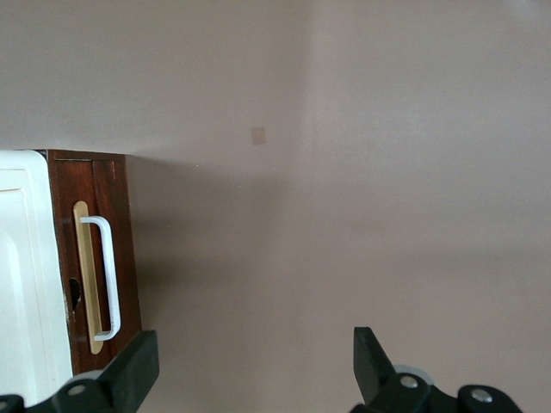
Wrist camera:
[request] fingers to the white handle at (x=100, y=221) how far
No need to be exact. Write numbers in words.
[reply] thirty-four centimetres
